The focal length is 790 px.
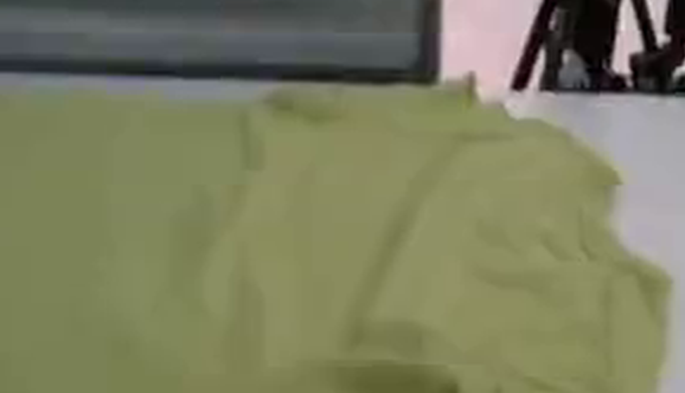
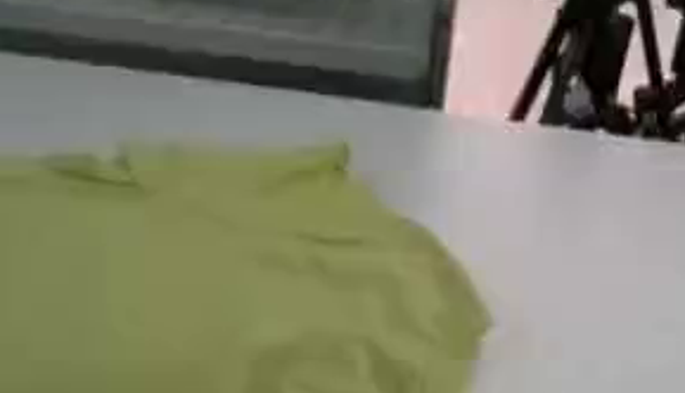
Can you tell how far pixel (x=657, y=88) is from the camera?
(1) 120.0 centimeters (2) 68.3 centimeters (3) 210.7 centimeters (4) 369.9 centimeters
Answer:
(1)
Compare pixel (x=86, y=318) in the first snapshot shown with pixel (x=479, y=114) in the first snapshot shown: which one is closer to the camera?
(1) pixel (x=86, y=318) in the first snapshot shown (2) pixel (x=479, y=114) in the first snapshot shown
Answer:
(1)
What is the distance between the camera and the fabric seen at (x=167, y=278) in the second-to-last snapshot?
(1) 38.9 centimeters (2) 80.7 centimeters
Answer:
(1)
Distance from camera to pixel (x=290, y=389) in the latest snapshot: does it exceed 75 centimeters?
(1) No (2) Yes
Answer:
(1)
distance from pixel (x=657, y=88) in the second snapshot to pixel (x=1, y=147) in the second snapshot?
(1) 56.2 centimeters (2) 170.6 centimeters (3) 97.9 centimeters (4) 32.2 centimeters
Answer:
(3)
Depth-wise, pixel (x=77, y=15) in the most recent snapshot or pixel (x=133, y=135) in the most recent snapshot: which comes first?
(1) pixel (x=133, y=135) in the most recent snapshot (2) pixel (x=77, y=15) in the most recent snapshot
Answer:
(1)
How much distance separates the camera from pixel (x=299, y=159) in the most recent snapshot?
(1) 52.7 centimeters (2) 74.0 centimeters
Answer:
(1)
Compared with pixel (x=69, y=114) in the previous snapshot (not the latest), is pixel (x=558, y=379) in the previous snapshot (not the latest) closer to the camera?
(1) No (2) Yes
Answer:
(2)
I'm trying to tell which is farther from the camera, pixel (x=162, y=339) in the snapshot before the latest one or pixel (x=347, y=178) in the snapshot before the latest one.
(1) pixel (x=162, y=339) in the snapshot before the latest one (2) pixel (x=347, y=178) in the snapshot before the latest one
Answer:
(2)
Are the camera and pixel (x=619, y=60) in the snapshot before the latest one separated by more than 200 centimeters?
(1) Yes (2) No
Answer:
(2)
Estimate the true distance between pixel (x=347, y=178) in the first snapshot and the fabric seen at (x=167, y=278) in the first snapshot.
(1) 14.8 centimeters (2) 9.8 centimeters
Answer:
(1)
